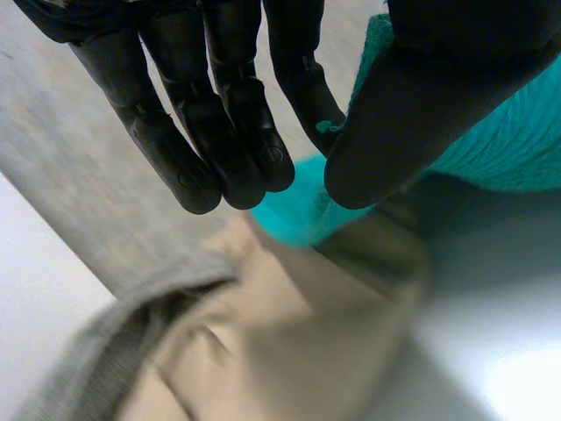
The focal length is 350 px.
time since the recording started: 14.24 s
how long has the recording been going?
14.24 s

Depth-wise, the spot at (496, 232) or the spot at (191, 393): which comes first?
The spot at (191, 393)

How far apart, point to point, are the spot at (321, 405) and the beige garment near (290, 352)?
2.7 cm

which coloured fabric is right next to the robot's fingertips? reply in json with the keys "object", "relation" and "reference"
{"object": "teal fabric", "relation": "next to", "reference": "robot fingertips"}

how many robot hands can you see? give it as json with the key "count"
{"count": 1}

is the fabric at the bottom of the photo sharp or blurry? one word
blurry

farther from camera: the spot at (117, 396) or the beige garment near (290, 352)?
The spot at (117, 396)

